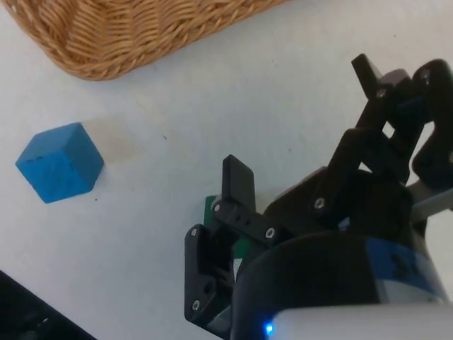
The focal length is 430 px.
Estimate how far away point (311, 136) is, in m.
0.416
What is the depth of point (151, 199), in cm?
46.4
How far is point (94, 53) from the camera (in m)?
0.321
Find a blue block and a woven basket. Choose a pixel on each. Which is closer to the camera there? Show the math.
Blue block: pixel (60, 162), depth ≈ 37.7 cm
Woven basket: pixel (98, 39), depth ≈ 32.7 cm
Comparison: 32.7 < 37.7
Closer to the camera: woven basket
